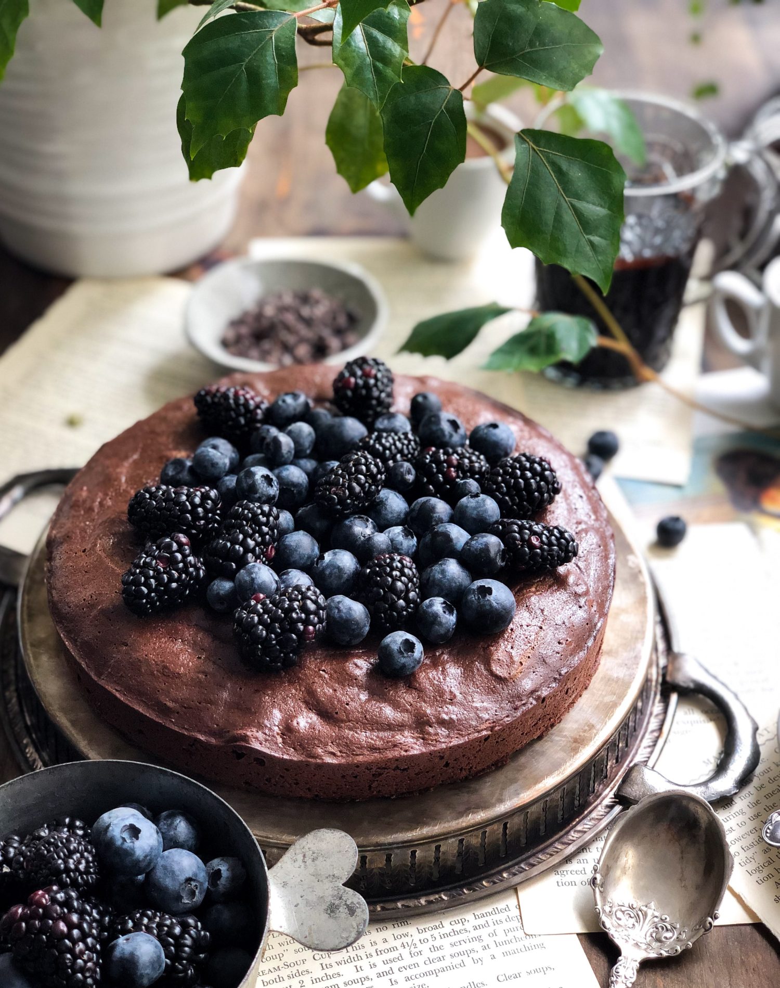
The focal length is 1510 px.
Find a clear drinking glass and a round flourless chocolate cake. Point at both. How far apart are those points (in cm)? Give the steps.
Clear drinking glass: pixel (646, 240), depth ≈ 74.9 cm
Round flourless chocolate cake: pixel (328, 681), depth ≈ 55.7 cm
Gap across the image ≈ 24.6 cm
Depth gap = 74.9 - 55.7 = 19.2 cm
Total distance = √(gap across the image² + depth gap²) = √(24.6² + 19.2²) = 31.2 cm
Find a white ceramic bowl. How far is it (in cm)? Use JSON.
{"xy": [273, 279], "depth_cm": 80.9}
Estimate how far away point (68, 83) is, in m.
0.738
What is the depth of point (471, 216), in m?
0.828
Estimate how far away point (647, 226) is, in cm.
75.3
